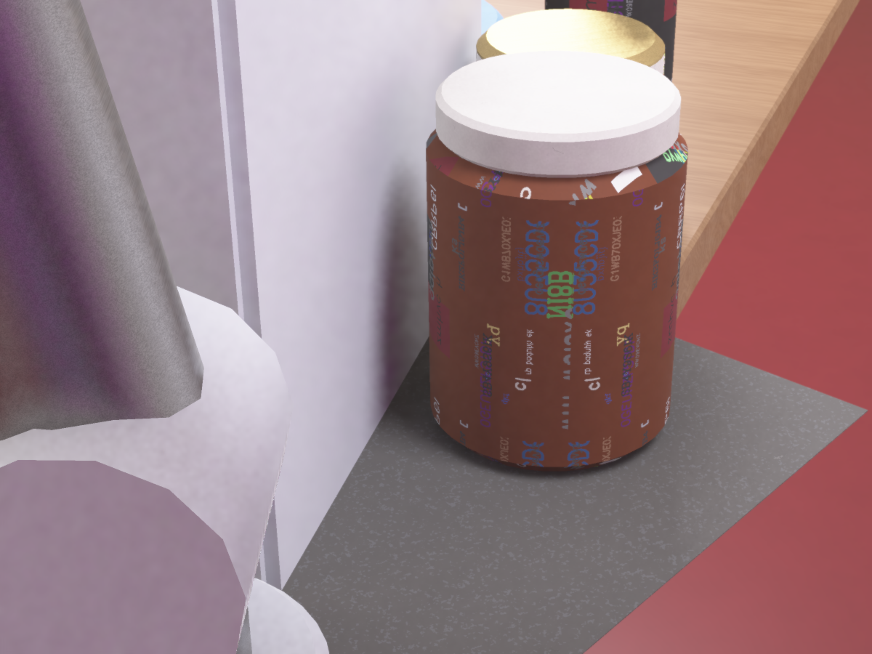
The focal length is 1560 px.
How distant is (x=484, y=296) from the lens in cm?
51.0

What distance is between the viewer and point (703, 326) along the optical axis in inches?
90.97

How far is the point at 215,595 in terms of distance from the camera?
0.340 meters

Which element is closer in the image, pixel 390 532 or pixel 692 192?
pixel 390 532

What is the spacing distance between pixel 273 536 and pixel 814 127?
266.3cm

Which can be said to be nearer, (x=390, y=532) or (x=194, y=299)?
(x=194, y=299)

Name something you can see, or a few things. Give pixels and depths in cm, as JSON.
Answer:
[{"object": "jar", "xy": [554, 256], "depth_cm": 49.4}]

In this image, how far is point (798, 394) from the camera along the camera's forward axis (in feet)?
1.913

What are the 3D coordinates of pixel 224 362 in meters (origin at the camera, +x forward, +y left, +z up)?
(0.377, 0.051, -0.009)

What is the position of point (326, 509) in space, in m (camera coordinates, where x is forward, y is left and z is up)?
(0.521, 0.037, -0.061)

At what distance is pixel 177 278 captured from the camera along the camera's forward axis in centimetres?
43.6

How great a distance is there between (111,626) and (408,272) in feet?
0.857

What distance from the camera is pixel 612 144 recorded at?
482 mm

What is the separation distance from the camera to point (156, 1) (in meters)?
0.396

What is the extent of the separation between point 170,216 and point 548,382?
150 mm

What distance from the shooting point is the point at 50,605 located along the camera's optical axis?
13.55 inches

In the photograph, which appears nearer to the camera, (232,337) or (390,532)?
(232,337)

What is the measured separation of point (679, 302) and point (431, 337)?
0.181m
